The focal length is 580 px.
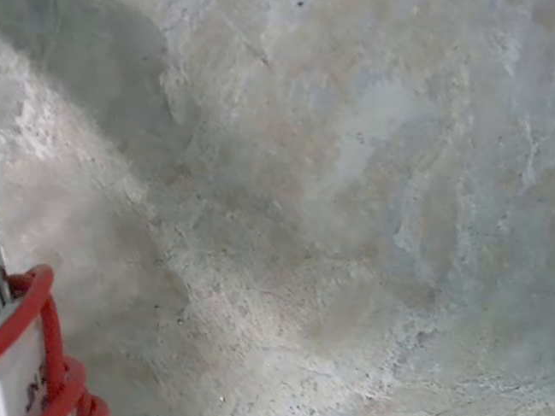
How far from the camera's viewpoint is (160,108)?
0.173 m

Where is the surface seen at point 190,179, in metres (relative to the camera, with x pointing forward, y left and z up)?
(0.175, 0.026, 0.008)

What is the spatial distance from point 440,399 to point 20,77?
0.522 ft

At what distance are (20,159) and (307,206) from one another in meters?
0.087

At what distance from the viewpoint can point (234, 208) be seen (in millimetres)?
179

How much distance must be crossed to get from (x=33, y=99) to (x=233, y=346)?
91 millimetres

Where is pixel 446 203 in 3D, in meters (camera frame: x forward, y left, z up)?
(0.200, -0.047, -0.001)

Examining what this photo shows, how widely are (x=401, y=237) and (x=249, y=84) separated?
0.064m

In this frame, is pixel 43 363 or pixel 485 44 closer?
pixel 43 363

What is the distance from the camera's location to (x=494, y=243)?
20.5 centimetres

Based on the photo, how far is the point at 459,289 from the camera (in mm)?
201

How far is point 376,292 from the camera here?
19.3 cm

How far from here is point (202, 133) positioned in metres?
0.177

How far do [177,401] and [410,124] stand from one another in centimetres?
10.4

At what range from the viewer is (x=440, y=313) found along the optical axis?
19.9 centimetres

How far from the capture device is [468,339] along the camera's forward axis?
0.202 meters

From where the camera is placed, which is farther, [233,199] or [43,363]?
[233,199]

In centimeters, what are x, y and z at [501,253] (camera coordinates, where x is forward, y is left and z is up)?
(20.6, -6.5, -1.5)

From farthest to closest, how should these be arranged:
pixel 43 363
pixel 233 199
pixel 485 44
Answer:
pixel 485 44, pixel 233 199, pixel 43 363

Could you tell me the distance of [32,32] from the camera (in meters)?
0.162

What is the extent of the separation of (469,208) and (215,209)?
0.255ft

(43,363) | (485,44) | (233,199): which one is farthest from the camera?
(485,44)

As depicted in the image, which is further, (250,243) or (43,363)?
(250,243)
